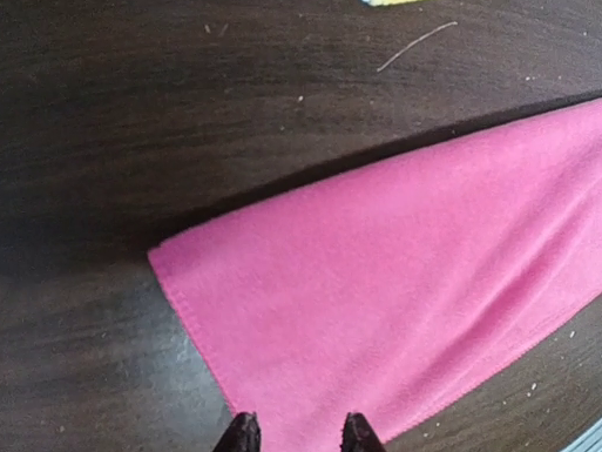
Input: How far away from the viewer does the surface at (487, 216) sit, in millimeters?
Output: 183 mm
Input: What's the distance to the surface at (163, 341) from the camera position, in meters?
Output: 0.148 m
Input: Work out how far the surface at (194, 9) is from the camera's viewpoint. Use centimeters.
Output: 12.8 cm
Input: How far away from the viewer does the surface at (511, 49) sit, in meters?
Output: 0.179 m
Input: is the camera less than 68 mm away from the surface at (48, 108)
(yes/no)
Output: No
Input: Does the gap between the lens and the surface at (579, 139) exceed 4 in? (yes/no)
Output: Yes
